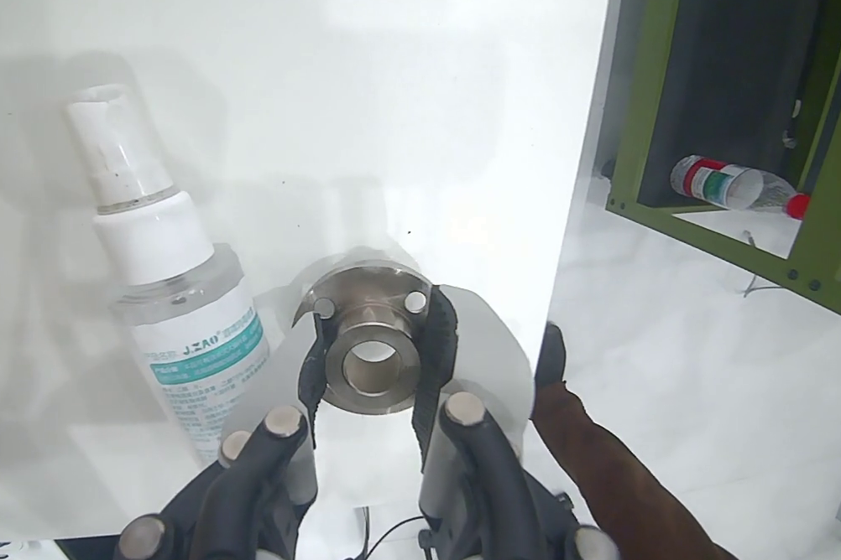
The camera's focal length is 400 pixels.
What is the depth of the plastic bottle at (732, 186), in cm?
59.6
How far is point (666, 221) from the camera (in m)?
0.570
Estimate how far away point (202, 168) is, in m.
0.120
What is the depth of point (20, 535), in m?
0.196
